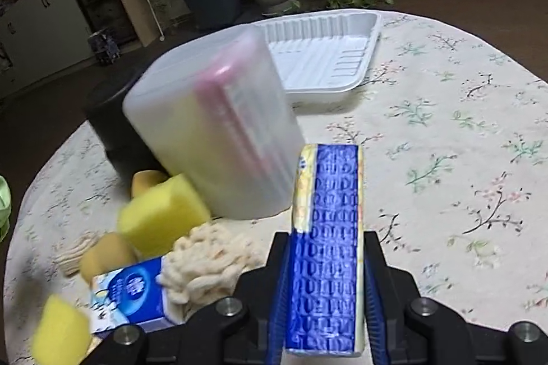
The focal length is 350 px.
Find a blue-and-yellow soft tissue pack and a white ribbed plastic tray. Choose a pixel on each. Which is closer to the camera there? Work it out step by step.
Blue-and-yellow soft tissue pack: pixel (327, 249), depth ~ 10.5 cm
White ribbed plastic tray: pixel (323, 52), depth ~ 44.9 cm
Depths: 10.5 < 44.9
Answer: blue-and-yellow soft tissue pack
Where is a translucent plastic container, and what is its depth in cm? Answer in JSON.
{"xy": [216, 125], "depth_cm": 21.3}
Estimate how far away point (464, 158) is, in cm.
26.6
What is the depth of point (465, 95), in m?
0.322
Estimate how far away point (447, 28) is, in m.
0.436
